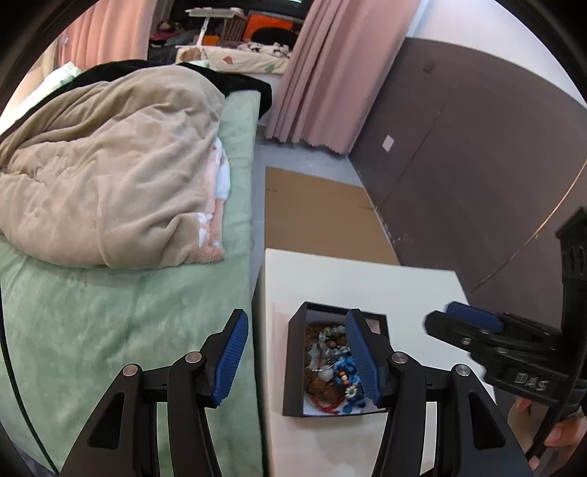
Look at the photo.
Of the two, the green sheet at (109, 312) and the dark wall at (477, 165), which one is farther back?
dark wall
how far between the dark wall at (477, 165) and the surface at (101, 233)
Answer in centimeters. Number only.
112.0
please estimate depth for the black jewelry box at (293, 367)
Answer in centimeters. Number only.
20.5
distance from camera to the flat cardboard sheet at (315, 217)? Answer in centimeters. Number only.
113.7
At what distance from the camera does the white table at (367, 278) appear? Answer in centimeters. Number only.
35.7
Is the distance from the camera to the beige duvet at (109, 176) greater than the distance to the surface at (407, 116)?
no
